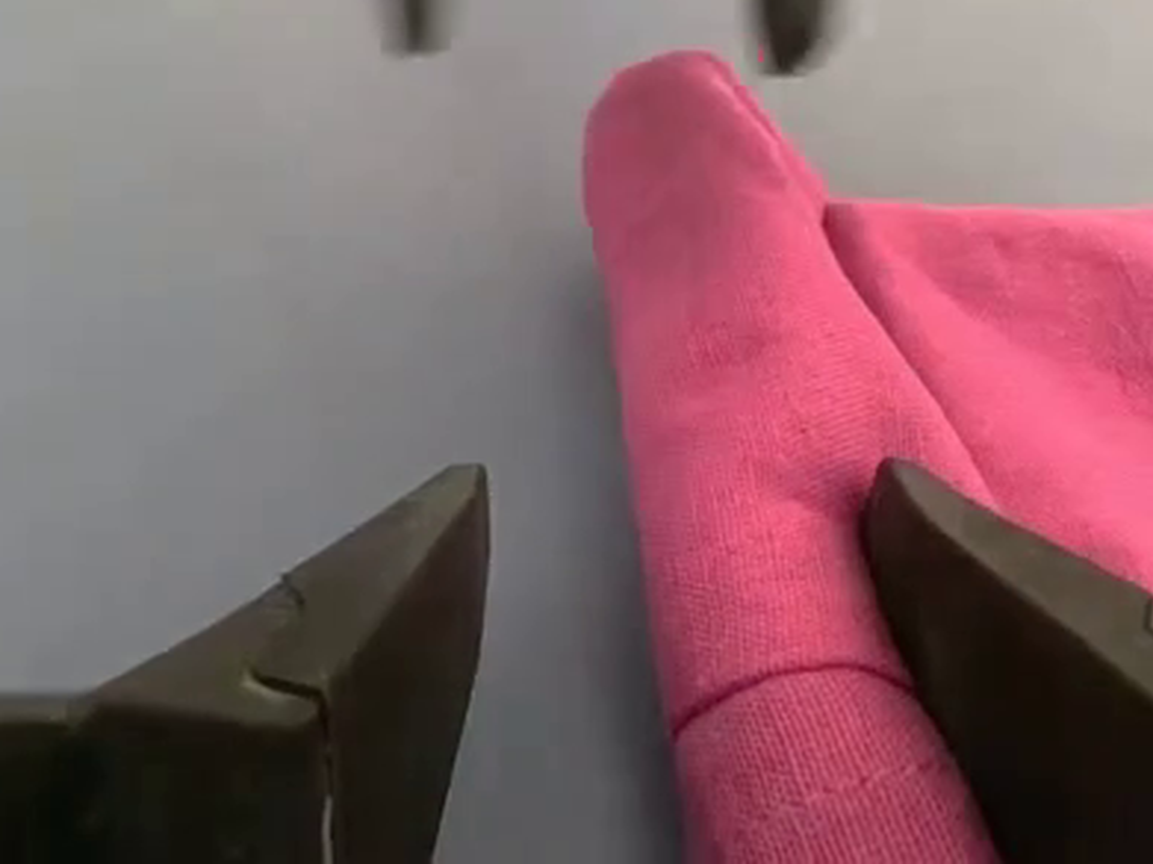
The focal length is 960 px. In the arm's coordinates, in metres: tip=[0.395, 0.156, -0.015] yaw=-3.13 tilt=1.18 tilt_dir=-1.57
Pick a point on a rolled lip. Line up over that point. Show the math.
Rolled lip: pixel (756, 452)
Where the gripper would land: (689, 499)
Gap right in the image: about 0.008 m
Gap up in the image: about 0.003 m
Image right, in the arm's axes = (cos(yaw), sin(yaw)) = (cos(-3.13), sin(-3.13)) = (-1.000, -0.012)
Image up, in the arm's axes = (-sin(yaw), cos(yaw)) = (0.012, -1.000)
Move = gap right * image right + gap up * image up = 0.008 * (-1.000, -0.012) + 0.003 * (0.012, -1.000) = (-0.008, -0.003) m
New position = tip + move = (0.395, 0.156) + (-0.008, -0.003) = (0.387, 0.153) m
Length of the move = sqrt((-0.008)^2 + (-0.003)^2) = 0.009 m
Already lined up (within 0.02 m)? 0.009 < 0.02, so yes
